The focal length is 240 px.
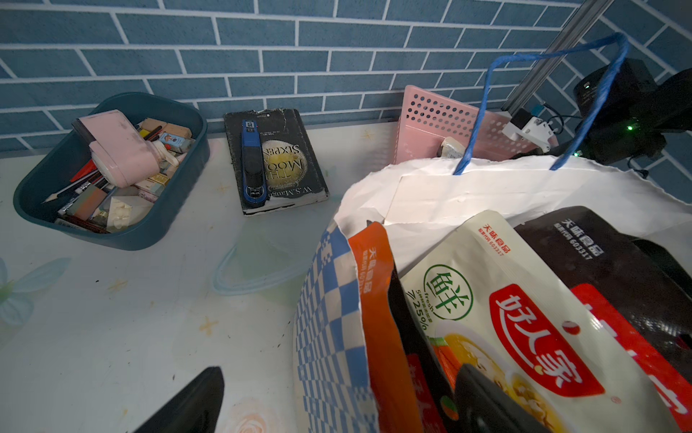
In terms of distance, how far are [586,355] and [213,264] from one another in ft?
1.312

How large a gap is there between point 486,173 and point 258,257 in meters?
0.318

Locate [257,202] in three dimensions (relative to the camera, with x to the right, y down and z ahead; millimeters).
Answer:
(-130, -41, 387)

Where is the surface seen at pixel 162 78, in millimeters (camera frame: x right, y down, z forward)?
(-284, -228, 389)

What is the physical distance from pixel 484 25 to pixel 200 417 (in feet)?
2.278

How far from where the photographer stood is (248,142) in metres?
0.389

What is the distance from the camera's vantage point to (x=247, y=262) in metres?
0.367

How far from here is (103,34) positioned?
327 millimetres

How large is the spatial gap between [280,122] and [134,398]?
44.5cm

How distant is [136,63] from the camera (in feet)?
1.189

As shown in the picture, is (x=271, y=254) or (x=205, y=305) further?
(x=271, y=254)

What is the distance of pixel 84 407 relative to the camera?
0.267 metres

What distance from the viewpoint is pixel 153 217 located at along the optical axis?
319 millimetres

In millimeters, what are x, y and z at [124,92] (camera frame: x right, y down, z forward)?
(-344, -207, 389)

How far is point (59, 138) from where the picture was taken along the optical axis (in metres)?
0.411

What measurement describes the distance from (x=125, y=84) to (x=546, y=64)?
0.911 m

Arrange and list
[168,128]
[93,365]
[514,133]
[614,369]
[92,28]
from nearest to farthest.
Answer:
[614,369]
[93,365]
[92,28]
[168,128]
[514,133]

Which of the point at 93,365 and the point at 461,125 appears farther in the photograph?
the point at 461,125

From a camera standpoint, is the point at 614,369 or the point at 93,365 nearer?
the point at 614,369

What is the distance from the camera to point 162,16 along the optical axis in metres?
0.328

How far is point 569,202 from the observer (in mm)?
183

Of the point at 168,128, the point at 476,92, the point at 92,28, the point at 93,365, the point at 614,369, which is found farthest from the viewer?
the point at 476,92

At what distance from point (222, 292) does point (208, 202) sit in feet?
0.481
